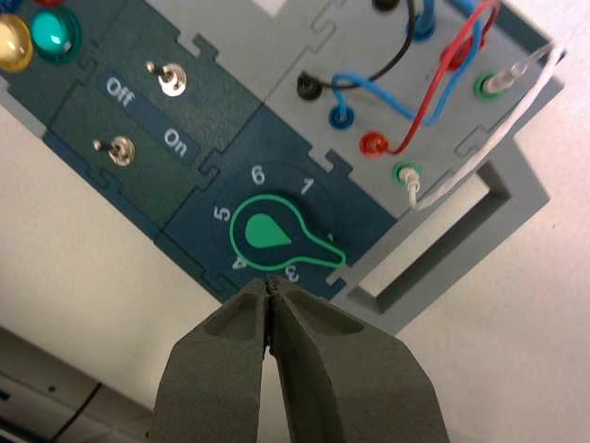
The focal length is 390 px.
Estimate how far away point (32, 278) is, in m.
0.382
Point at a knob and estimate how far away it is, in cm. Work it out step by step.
Position in the image: (265, 233)
Edge pixels: (285, 198), (288, 264)
Span in pixels = sqrt((288 - 285)**2 + (264 - 198)**2) = 66 px
True span ~ 3.6 cm
Depth = focal length * true span / span in pixels = 390 * 3.6 / 66 = 21.3 cm
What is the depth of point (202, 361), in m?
0.077
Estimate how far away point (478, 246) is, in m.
0.207
